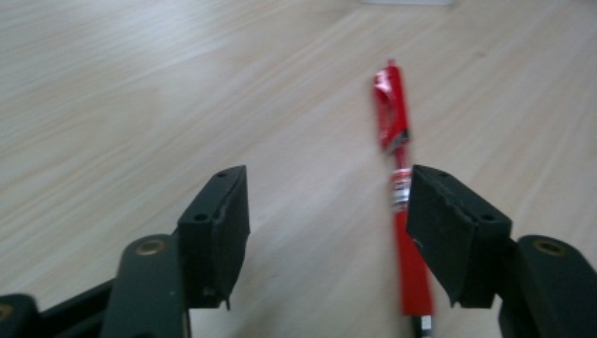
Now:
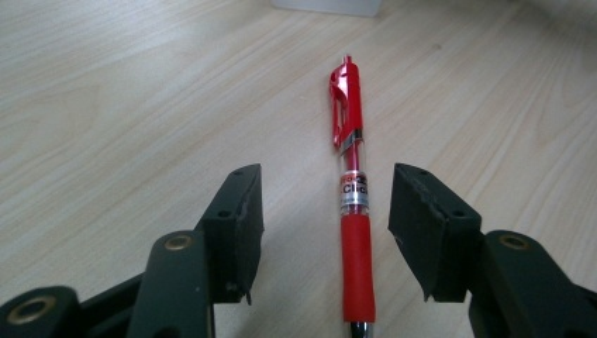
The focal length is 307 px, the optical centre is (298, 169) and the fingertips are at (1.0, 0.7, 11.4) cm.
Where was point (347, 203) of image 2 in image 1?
[397, 200]
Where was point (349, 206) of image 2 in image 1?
[400, 203]
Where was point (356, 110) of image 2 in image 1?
[401, 113]
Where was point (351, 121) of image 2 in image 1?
[396, 124]
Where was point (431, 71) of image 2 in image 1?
[477, 77]
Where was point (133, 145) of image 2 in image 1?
[191, 144]
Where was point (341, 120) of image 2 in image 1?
[387, 122]
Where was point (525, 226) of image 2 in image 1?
[582, 236]
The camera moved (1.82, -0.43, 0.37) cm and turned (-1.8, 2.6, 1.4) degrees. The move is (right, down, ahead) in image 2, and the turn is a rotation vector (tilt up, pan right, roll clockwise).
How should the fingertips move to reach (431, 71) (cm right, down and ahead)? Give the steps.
Match in image 1: (477, 77)
Lens distortion: small
Corrected for the turn = (477, 77) rotated by (1.8, -2.6, -1.4) degrees = (458, 65)
Disparity in x = 458 − 431 = 27 px
Pixels from centre = 458 − 298 = 160 px
Depth = (focal length × move right − pixels from centre × move ahead) ÷ disparity = (307 × 1.82 − 160 × 0.37) ÷ 27 = (558.74 − 59.2) ÷ 27 = 499.54 ÷ 27 = 18.5 cm
Right of the camera = (x − centre x) × depth ÷ focal length = (431 − 298) × 18.5 ÷ 307 = 8.0 cm
Down from the camera = (y − centre y) × depth ÷ focal length = (71 − 169) × 18.5 ÷ 307 = -5.9 cm
From the fingertips = (right, down, depth) − fingertips = (8.0, -5.9, 18.5) − (1.0, 0.7, 11.4) = (7.0, -6.6, 7.1) cm
Between the fingers? no
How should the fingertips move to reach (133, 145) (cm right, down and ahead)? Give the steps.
Match in image 1: (191, 144)
Lens distortion: small
Corrected for the turn = (191, 144) rotated by (1.8, -2.6, -1.4) degrees = (174, 137)
Disparity in x = 174 − 133 = 41 px
Pixels from centre = 174 − 298 = -124 px
Depth = (focal length × move right − pixels from centre × move ahead) ÷ disparity = (307 × 1.82 − (-124) × 0.37) ÷ 41 = (558.74 − (-45.88)) ÷ 41 = 604.62 ÷ 41 = 14.7 cm
Right of the camera ≈ -8.0 cm
Down from the camera ≈ -1.1 cm
From the fingertips = (right, down, depth) − fingertips = (-8.0, -1.1, 14.7) − (1.0, 0.7, 11.4) = (-9.0, -1.8, 3.3) cm
Between the fingers? no
